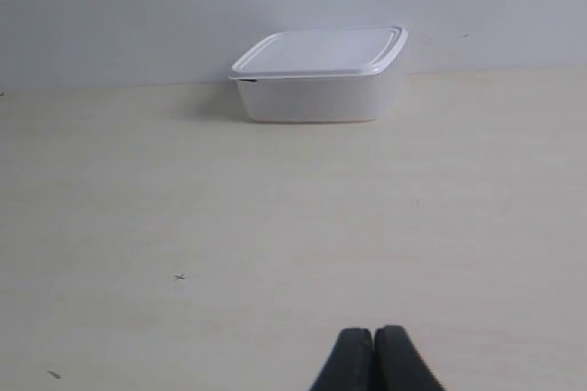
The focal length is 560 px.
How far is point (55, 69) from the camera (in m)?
0.861
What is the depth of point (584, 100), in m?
0.581
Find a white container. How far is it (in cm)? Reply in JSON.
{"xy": [344, 74], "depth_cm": 58.6}
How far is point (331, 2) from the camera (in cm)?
68.3
